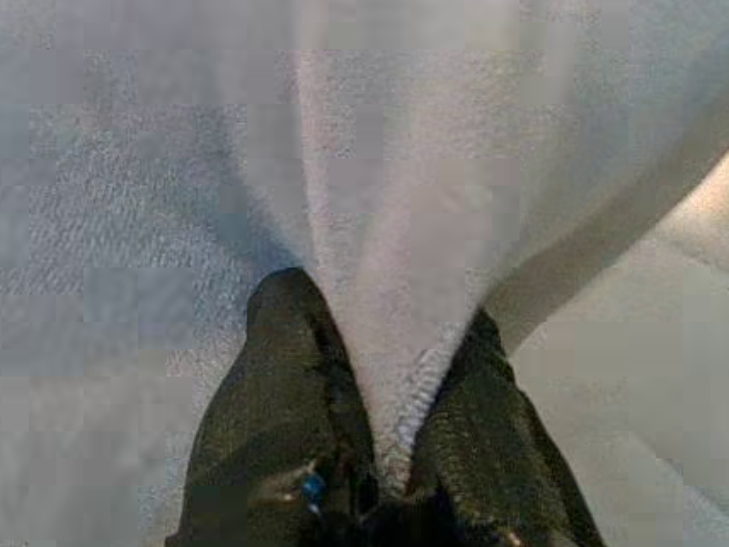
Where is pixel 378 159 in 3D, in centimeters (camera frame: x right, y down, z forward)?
(0.2, -1.3, 7.9)

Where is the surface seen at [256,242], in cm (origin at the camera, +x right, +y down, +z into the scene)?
(-1.5, -0.4, 9.2)

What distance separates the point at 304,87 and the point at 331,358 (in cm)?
3.7

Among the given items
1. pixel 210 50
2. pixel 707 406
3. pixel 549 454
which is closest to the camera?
pixel 549 454

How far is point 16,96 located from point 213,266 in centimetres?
3.9

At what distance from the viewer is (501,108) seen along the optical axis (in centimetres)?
8.0

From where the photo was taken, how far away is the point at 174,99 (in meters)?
0.095

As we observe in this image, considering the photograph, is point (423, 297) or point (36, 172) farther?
point (36, 172)

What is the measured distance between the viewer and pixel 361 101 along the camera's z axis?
0.082 m

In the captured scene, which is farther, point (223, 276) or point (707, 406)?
point (707, 406)

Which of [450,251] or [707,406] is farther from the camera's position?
[707,406]

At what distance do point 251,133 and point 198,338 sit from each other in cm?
3.0

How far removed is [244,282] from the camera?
3.74 inches

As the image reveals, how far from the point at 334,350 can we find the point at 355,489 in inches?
0.56

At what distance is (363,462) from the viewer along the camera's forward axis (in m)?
0.064

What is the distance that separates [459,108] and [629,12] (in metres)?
0.032

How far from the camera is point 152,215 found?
0.323 feet

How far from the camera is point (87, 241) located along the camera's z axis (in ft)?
0.322

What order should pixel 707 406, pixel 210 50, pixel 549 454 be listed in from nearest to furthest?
1. pixel 549 454
2. pixel 210 50
3. pixel 707 406

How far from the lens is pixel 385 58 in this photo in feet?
0.272

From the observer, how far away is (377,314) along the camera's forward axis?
0.072m

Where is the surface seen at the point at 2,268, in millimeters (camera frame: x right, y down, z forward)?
(-53, -1, 96)
